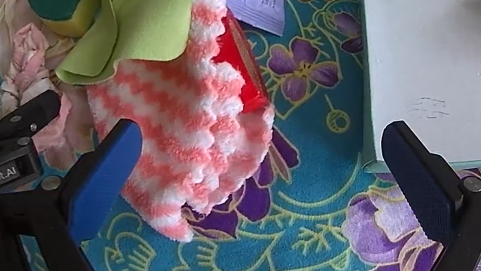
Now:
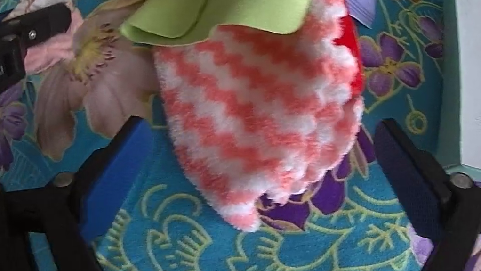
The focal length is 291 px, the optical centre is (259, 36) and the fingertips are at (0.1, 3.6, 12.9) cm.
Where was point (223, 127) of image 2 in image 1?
[141, 149]
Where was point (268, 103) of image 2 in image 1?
[171, 123]
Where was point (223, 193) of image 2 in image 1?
[147, 208]
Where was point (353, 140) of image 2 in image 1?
[267, 148]
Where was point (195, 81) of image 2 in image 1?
[117, 111]
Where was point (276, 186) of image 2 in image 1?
[192, 198]
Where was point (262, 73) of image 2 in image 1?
[168, 97]
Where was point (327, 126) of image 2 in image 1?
[228, 138]
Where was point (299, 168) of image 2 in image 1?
[210, 179]
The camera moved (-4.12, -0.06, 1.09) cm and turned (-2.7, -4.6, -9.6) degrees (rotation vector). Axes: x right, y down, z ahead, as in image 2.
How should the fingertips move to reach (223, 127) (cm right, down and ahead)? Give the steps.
Match in image 1: (141, 149)
Lens distortion: too large to triangulate
Estimated depth ~ 12.9 cm
Right of the camera ~ -1.6 cm
Down from the camera ~ 4.2 cm
Offset = (right, down, depth) - fingertips = (-1.6, 4.2, 12.9) - (0.1, 3.6, 12.9) = (-1.7, 0.6, 0.0) cm
Between the fingers? yes
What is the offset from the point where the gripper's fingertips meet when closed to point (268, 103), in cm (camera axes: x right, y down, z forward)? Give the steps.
Match in image 1: (171, 123)
Lens distortion: too large to triangulate
Estimated depth ~ 12.6 cm
Right of the camera = (x - centre x) * depth / focal length = (268 - 259) * 12.6 / 291 = 0.4 cm
Down from the camera = (y - centre y) * depth / focal length = (103 - 36) * 12.6 / 291 = 2.9 cm
Offset = (right, down, depth) - fingertips = (0.4, 2.9, 12.6) - (0.1, 3.6, 12.9) = (0.3, -0.7, -0.3) cm
Between the fingers? yes
